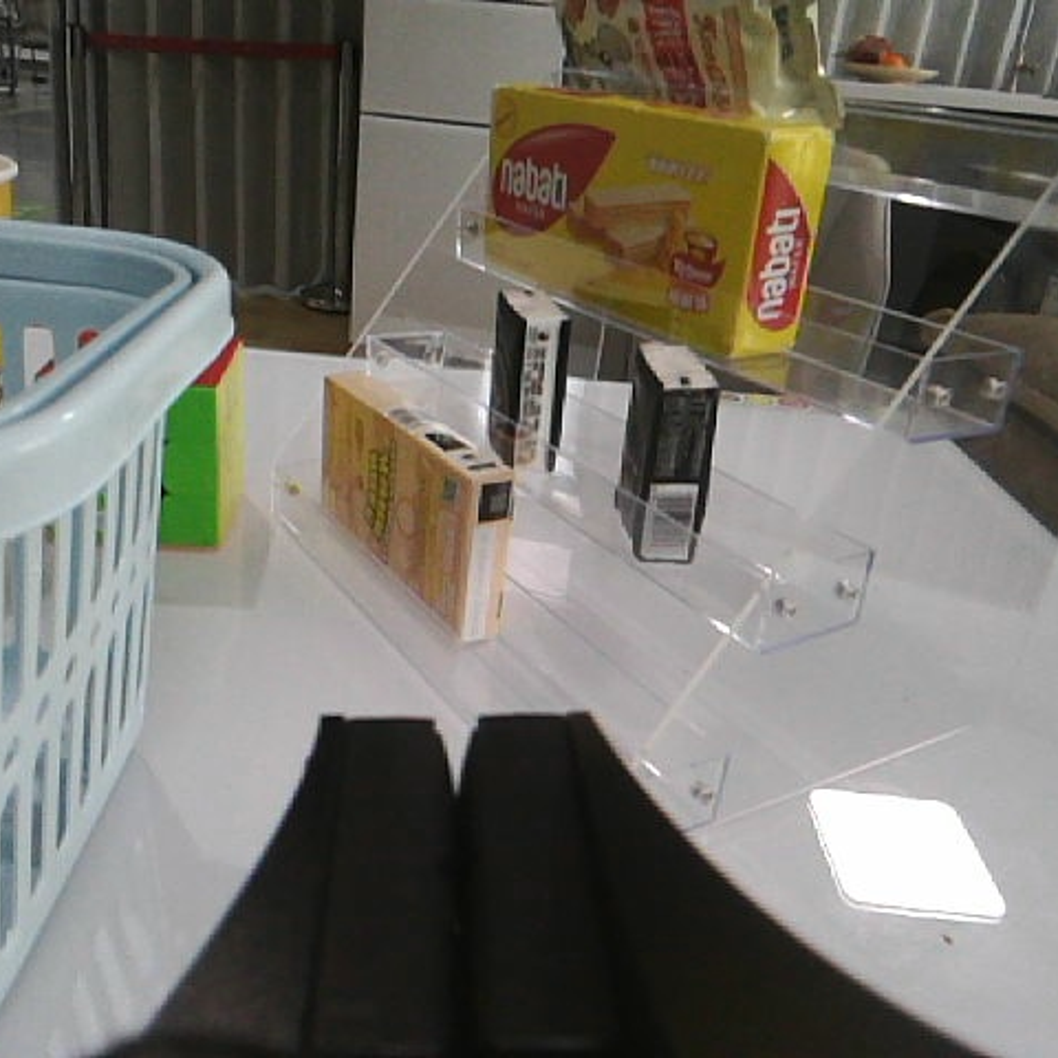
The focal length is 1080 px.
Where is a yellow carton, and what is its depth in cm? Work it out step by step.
Location: (666, 214)
Edges: (637, 322), (665, 104)
Size in the image = √((665 - 637)² + (322 - 104)²) = 220 px
Actual size ≈ 9.3 cm
Depth = focal length × actual size / size in the image = 1080 × 9.3 / 220 = 45.7 cm
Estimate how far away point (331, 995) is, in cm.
7.5
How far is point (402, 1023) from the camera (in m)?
0.073
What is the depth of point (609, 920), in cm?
8.2
